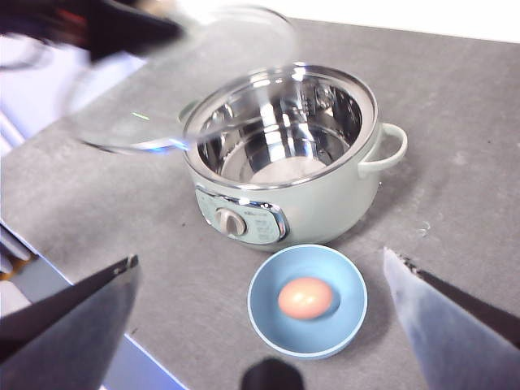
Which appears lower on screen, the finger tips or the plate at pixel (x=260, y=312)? the plate at pixel (x=260, y=312)
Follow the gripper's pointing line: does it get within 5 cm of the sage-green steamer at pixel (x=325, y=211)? nope
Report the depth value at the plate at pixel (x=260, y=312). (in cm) 38.7 cm
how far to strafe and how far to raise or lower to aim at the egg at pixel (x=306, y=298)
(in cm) 4.3 cm to the right and 16.8 cm down
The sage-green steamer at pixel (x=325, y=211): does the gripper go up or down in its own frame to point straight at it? down
